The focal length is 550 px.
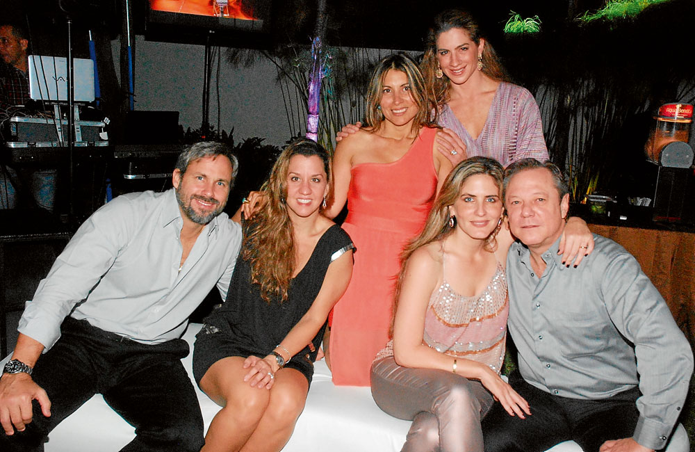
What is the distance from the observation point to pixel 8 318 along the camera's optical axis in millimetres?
3629

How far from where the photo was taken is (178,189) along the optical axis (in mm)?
2150

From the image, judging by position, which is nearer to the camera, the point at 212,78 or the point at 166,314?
the point at 166,314

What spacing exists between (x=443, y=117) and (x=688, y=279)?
5.19 ft

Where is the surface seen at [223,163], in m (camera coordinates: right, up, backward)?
(-0.49, 0.24, -2.17)

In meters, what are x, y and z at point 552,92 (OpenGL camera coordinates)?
(1.94, 1.26, -5.21)

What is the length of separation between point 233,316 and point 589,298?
1.33 m

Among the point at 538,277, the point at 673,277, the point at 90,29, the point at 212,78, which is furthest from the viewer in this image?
the point at 212,78

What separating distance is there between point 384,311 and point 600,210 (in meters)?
1.86

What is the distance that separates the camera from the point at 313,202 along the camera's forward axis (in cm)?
220

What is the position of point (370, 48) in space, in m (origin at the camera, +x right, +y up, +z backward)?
(0.25, 1.92, -5.95)

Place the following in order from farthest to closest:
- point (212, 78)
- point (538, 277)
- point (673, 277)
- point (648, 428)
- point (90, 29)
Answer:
point (212, 78) → point (90, 29) → point (673, 277) → point (538, 277) → point (648, 428)

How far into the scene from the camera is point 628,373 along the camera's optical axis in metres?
1.92

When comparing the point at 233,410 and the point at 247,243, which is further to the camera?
the point at 247,243

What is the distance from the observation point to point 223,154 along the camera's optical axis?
2186 mm

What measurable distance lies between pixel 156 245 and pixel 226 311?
15.0 inches

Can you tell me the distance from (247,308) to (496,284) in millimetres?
969

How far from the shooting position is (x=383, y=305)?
7.81 feet

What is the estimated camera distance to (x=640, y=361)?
1.70 m

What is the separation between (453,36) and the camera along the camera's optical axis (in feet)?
7.99

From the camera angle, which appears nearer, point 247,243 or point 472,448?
point 472,448

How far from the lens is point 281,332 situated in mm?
2168

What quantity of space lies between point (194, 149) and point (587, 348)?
1.62m
